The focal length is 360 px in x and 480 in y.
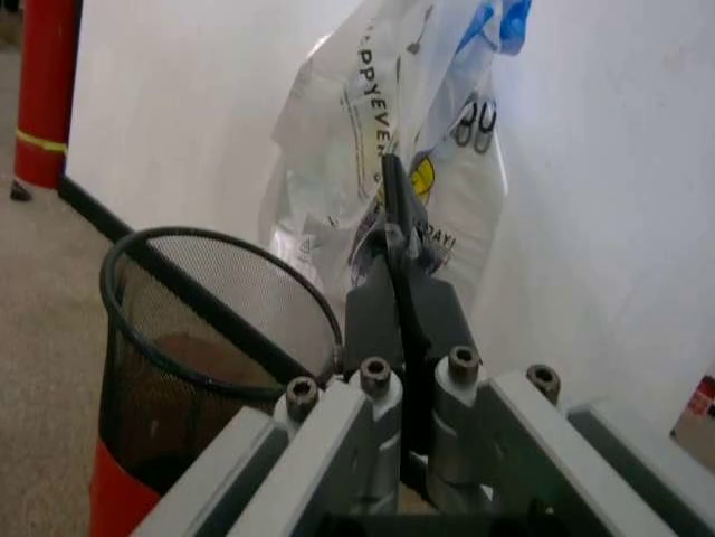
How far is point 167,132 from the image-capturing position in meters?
0.77

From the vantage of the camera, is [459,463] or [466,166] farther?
[466,166]

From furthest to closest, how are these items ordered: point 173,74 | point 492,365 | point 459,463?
point 173,74, point 492,365, point 459,463

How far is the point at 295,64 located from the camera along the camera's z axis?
2.144 ft

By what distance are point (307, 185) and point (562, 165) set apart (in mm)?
390

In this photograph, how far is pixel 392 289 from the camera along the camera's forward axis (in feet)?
0.40

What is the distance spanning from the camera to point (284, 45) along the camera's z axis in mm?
656

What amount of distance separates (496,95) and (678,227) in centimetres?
28.3

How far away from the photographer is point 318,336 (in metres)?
0.44

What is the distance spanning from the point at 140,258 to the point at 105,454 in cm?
14.6

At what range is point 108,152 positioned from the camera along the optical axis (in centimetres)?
84.3

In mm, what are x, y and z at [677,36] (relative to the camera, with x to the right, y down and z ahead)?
(426, -230, 466)

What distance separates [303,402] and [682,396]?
65.3 centimetres

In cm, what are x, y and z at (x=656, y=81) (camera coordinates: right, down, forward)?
(40.9, -19.2, 47.9)

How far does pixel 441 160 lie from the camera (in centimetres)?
52.5

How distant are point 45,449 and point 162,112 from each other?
0.53 meters

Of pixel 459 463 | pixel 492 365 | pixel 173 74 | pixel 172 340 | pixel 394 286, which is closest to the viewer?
pixel 459 463

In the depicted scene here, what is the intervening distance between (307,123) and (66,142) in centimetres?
74.1

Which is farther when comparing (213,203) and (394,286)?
(213,203)

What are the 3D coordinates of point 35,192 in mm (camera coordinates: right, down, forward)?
(-780, -144, 882)

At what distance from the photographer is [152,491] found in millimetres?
311

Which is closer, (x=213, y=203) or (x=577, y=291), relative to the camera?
(x=577, y=291)

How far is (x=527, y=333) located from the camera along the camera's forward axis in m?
0.57
